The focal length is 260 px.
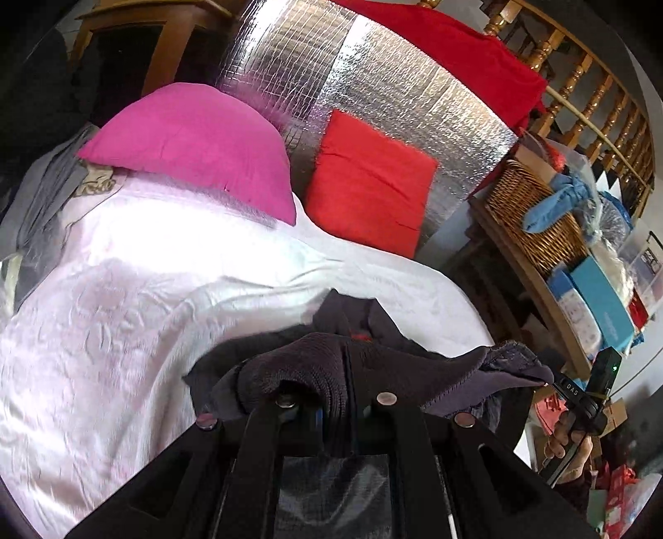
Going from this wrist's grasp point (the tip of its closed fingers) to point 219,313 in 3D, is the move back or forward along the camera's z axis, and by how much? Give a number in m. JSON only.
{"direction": "forward", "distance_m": 0.225}

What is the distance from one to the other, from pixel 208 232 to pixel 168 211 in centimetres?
8.9

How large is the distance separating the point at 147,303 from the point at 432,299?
67.9 cm

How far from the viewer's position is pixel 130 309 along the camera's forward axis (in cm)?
29.0

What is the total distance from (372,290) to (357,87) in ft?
2.096

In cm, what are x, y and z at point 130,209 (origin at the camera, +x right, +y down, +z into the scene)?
(-36.2, -13.5, 34.2)

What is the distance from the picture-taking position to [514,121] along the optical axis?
0.632 metres

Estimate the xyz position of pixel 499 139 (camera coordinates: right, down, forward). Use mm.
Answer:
(651, -558, 707)

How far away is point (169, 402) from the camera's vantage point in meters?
0.233

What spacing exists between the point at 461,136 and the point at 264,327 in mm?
918

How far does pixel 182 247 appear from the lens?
395mm

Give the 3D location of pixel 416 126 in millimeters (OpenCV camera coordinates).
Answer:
(298, -547, 725)

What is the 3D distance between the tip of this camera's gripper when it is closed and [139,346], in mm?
292

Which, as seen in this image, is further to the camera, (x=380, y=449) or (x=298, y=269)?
(x=298, y=269)

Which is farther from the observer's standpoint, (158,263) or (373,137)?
(373,137)

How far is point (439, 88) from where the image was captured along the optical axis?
2.000 ft

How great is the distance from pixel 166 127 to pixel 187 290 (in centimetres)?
28.6

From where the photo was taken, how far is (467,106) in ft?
2.096

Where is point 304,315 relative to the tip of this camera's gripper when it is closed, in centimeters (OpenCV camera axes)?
(-4.5, 2.0, 30.6)

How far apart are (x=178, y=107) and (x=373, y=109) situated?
0.612m

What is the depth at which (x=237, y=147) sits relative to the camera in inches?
14.79

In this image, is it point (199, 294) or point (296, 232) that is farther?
point (296, 232)

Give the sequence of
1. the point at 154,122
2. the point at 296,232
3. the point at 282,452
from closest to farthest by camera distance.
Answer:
the point at 282,452, the point at 154,122, the point at 296,232

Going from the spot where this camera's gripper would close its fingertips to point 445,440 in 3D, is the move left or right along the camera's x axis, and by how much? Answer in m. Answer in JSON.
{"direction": "right", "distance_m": 0.036}

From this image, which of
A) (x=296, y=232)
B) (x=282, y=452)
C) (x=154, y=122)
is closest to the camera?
(x=282, y=452)

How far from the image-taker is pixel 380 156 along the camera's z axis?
0.747 metres

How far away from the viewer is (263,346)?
0.335 metres
